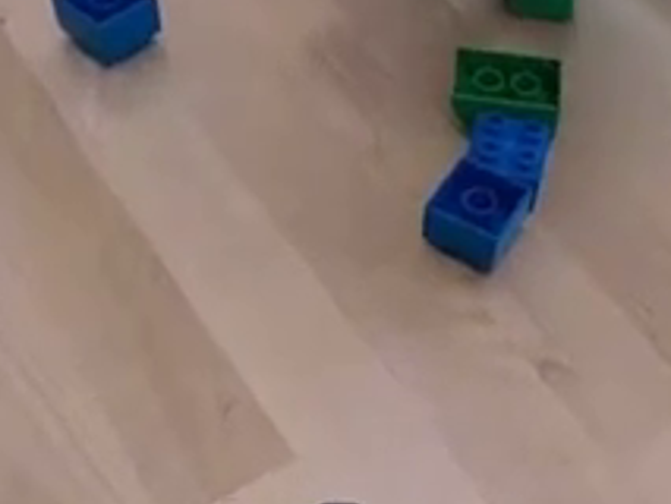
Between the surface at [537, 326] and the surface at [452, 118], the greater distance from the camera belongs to the surface at [452, 118].
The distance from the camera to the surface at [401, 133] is 45.0 cm.
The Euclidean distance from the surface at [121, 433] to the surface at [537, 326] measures 15.7 cm.
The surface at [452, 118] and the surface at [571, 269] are 9.3 cm apart.
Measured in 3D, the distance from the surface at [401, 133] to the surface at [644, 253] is 11.7 cm.
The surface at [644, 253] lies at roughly 41.1 cm from the camera.
